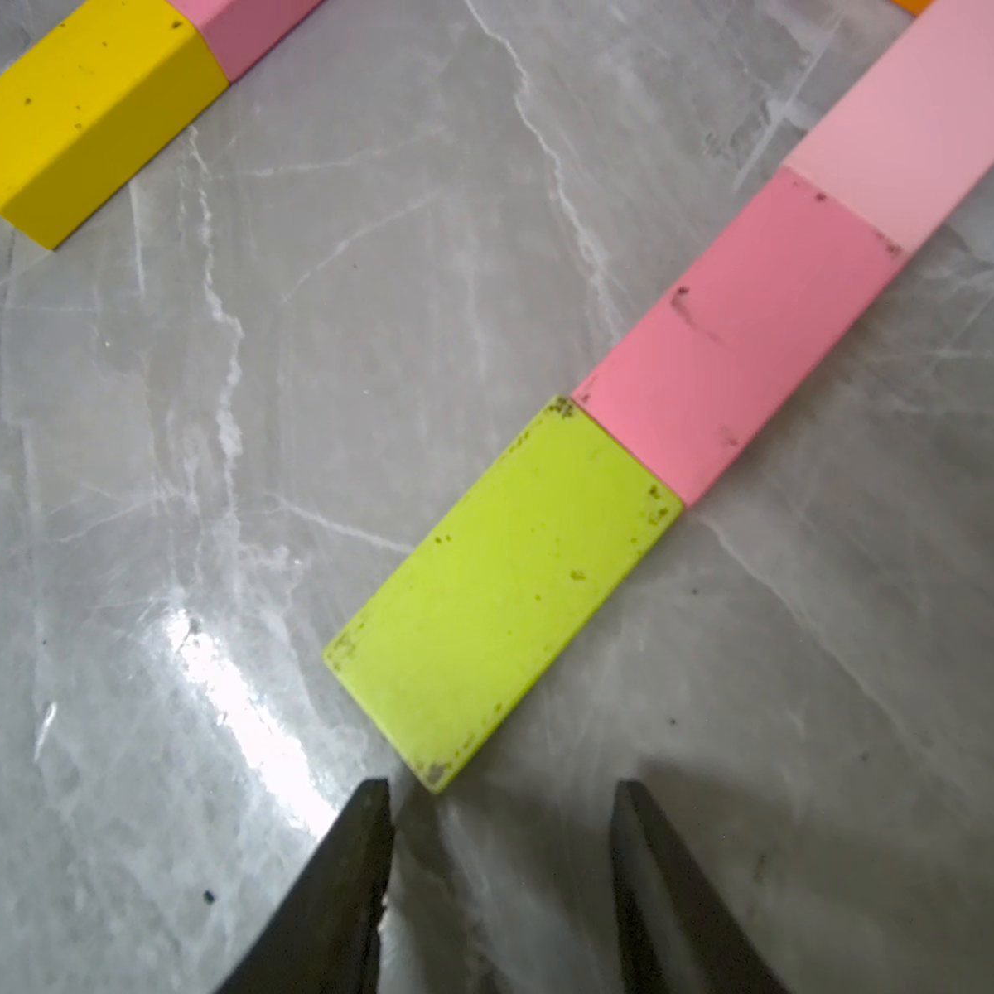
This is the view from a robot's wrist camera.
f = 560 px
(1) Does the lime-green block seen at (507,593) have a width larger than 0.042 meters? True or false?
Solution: False
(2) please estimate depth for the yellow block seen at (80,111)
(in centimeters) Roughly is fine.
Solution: 13 centimeters
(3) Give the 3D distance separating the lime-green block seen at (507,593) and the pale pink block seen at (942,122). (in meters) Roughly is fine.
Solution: 0.12 meters
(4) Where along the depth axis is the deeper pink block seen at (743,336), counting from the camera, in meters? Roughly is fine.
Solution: 0.10 meters
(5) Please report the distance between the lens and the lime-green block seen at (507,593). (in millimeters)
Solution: 95 millimeters
